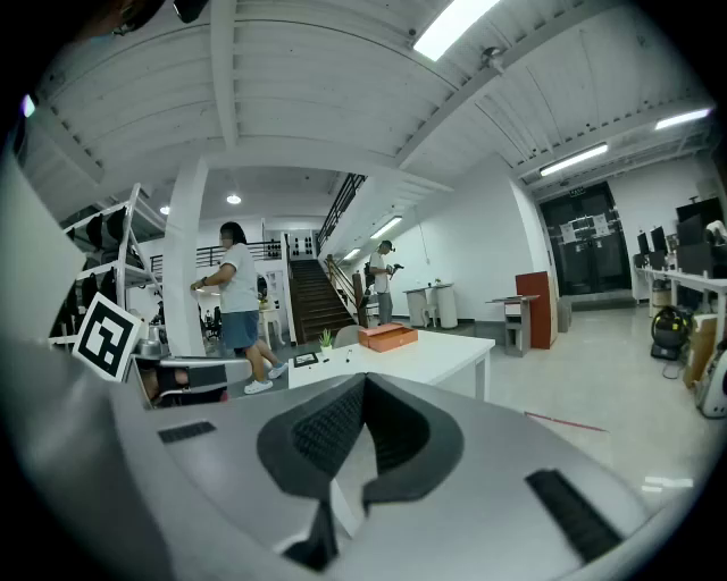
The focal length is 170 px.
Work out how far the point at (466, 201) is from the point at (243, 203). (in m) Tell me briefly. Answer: It's about 8.07 m.
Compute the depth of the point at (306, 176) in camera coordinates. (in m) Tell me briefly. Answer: 5.82 m.
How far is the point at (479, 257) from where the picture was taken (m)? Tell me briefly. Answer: Approximately 2.52 m.
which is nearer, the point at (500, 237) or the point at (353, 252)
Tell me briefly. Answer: The point at (500, 237) is closer.
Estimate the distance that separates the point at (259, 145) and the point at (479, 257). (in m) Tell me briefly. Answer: I'd say 3.42 m.
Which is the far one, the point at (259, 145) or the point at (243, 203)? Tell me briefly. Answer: The farther one is the point at (243, 203).
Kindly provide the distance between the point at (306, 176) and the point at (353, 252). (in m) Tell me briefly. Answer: 3.80 m or so.
